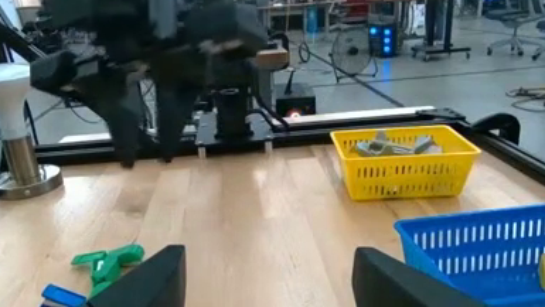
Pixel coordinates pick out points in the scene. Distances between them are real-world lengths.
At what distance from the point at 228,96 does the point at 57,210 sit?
31.5cm

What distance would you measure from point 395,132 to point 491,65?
410.4cm

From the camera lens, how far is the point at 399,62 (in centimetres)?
459.0

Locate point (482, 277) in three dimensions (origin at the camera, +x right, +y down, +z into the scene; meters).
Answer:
(0.180, 0.108, 0.404)

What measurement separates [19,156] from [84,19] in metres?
0.385

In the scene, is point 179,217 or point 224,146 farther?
point 224,146

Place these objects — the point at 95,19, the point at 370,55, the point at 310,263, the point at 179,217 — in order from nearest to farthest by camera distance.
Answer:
the point at 95,19 → the point at 310,263 → the point at 179,217 → the point at 370,55

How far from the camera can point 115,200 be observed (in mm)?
604

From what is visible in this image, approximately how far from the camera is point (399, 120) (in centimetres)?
83.9

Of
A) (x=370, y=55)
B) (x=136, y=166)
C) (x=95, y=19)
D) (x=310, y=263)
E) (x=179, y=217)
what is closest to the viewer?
(x=95, y=19)

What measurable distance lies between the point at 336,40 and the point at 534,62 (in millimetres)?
1782

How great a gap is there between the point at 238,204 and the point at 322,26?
3.697m

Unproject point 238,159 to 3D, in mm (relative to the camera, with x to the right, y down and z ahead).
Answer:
(-56, 10, 732)

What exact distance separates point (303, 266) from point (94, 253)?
0.212 m

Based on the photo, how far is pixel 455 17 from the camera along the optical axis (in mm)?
4722

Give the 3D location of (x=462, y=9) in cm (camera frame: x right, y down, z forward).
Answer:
(180.6, -137.5, 469.2)

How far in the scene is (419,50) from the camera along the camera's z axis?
453.2 cm

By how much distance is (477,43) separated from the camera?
15.483ft

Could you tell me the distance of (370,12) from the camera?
418.8 centimetres

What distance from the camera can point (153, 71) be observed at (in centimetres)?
35.0

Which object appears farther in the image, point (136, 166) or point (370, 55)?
point (370, 55)

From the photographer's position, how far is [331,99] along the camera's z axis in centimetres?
332.6
